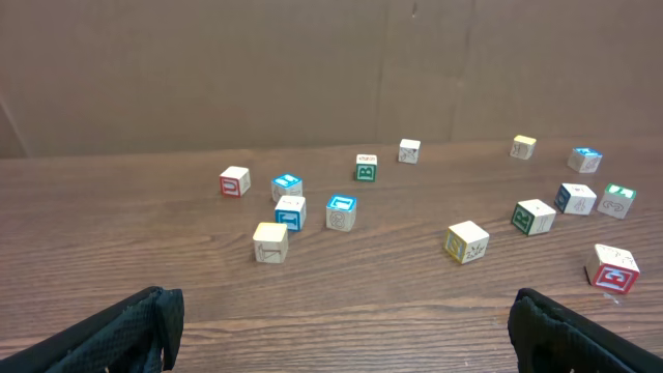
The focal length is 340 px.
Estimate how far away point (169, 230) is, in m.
0.399
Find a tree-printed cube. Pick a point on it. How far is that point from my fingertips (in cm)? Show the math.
Where the fingertips would meet: at (329, 306), depth ≈ 9.5 cm
Tree-printed cube: at (532, 218), depth ≈ 38.5 cm
Ahead = object depth − fingertip depth = 38.5 − 9.5 = 29.0 cm
Right of the fingertips ≈ 23.2 cm
Down from the fingertips ≈ 0.2 cm
Distance = √(ahead² + right² + down²) = √(29.0² + 23.2² + 0.2²) = 37.1 cm
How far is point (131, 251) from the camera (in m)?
0.367
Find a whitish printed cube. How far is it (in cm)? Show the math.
Location: (613, 273)
Edge pixels: (607, 289), (618, 249)
Size in pixels = √((618 − 607)² + (289 − 249)²) = 41 px
Physical size ≈ 4.0 cm
Depth = focal length × physical size / size in pixels = 340 × 4.0 / 41 = 33.2 cm
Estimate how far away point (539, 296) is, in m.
0.085
